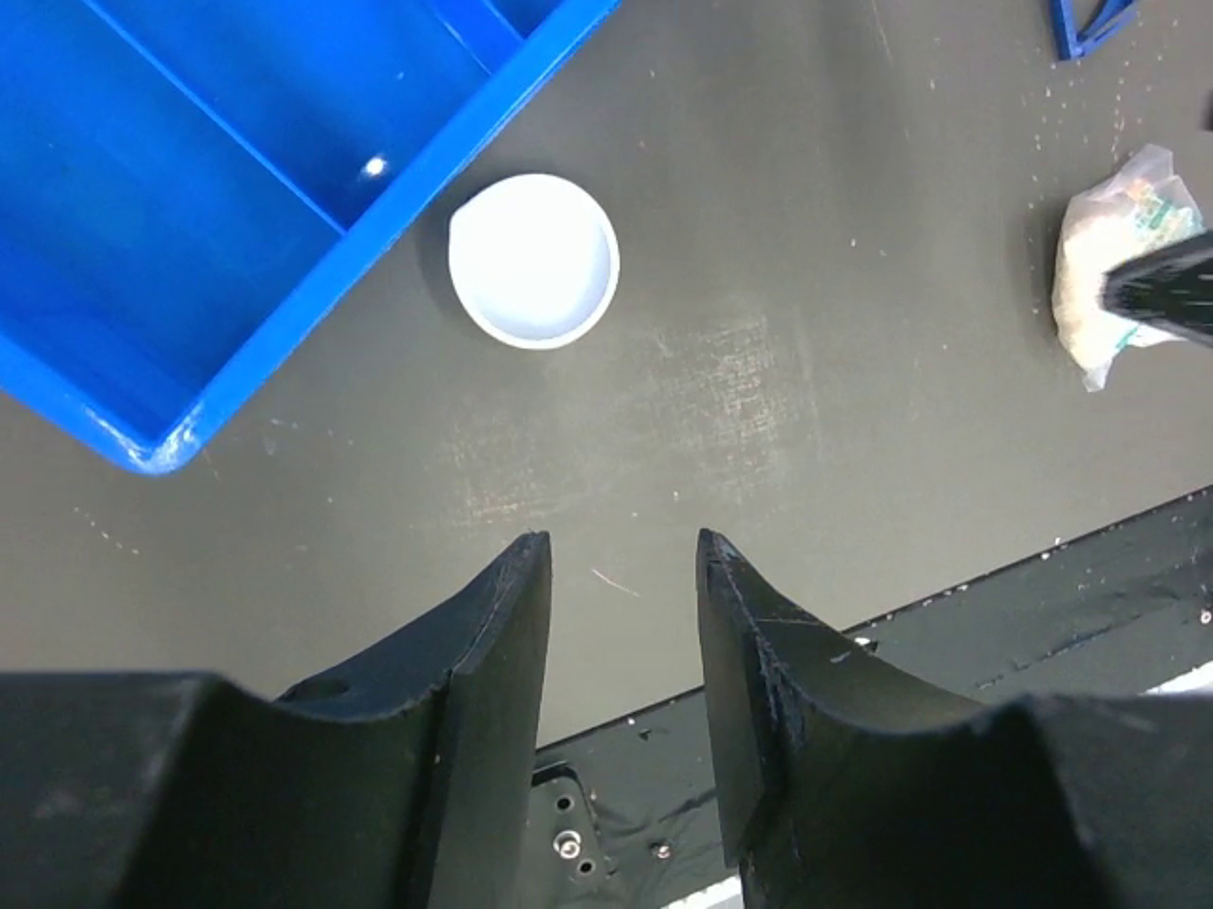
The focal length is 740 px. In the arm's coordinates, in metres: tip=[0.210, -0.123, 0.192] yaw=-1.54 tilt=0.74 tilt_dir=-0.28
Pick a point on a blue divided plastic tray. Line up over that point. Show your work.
Blue divided plastic tray: pixel (213, 161)
Spot straight below the gripper: (515, 431)
Error right in the image ≈ -0.109 m
Error up in the image ≈ 0.105 m
Image right, in the arm's axes = (cos(yaw), sin(yaw)) = (cos(-1.54), sin(-1.54)) = (0.031, -1.000)
Image up, in the arm's axes = (-sin(yaw), cos(yaw)) = (1.000, 0.031)
Move = error right × image right + error up × image up = -0.109 × (0.031, -1.000) + 0.105 × (1.000, 0.031) = (0.102, 0.112) m
Goal = tip + move = (0.210, -0.123) + (0.102, 0.112) = (0.312, -0.011) m
Length of the move = √(0.102² + 0.112²) = 0.151 m
Lined up before moving (within 0.02 m)? 0.151 ≥ 0.02, so no
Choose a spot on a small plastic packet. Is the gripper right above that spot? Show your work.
Small plastic packet: pixel (1140, 213)
Spot straight below the gripper: (515, 431)
Error right in the image ≈ 0.301 m
Error up in the image ≈ 0.097 m
Image right, in the arm's axes = (cos(yaw), sin(yaw)) = (cos(-1.54), sin(-1.54)) = (0.031, -1.000)
Image up, in the arm's axes = (-sin(yaw), cos(yaw)) = (1.000, 0.031)
Move = error right × image right + error up × image up = 0.301 × (0.031, -1.000) + 0.097 × (1.000, 0.031) = (0.106, -0.298) m
Goal = tip + move = (0.210, -0.123) + (0.106, -0.298) = (0.316, -0.421) m
Length of the move = √(0.106² + (-0.298)²) = 0.316 m
Lined up (within 0.02 m)? 0.316 ≥ 0.02, so no
